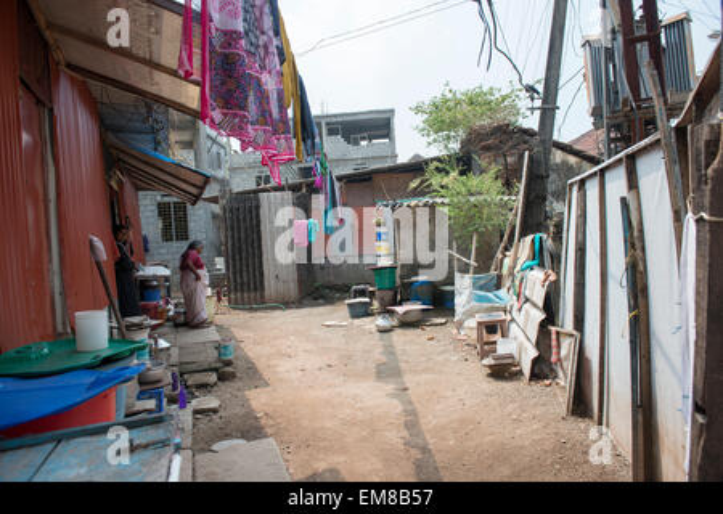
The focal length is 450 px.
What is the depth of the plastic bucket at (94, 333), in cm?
227.5
